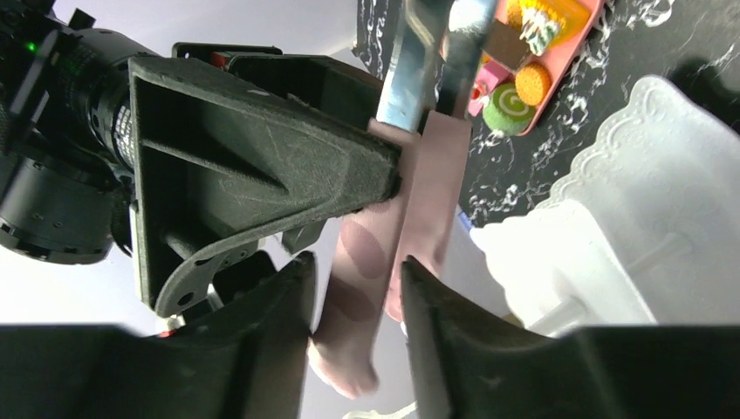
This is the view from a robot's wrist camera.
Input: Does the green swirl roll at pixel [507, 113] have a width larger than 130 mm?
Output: No
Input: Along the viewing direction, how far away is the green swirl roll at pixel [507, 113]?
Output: 45.3 cm
